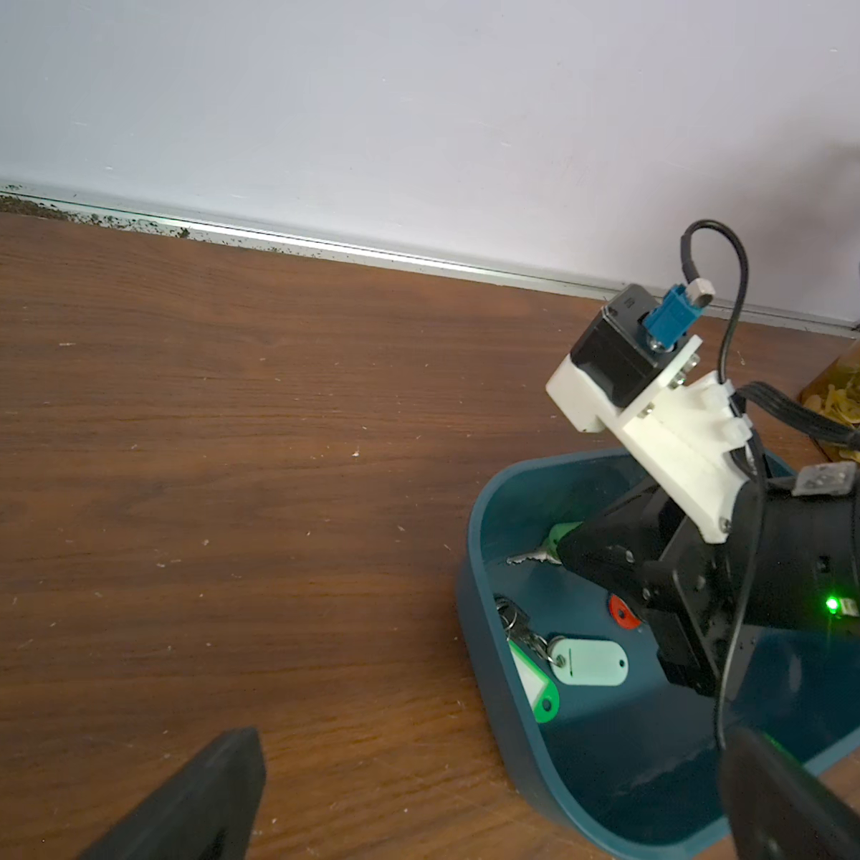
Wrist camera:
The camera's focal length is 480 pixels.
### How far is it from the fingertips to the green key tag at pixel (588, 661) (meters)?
0.193 m from the fingertips.

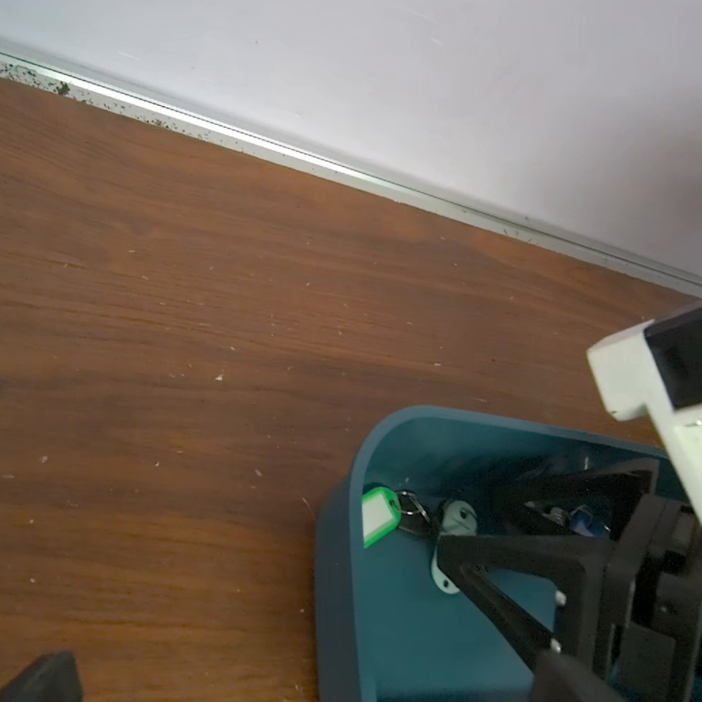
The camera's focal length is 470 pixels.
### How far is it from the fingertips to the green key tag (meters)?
0.156 m from the fingertips.

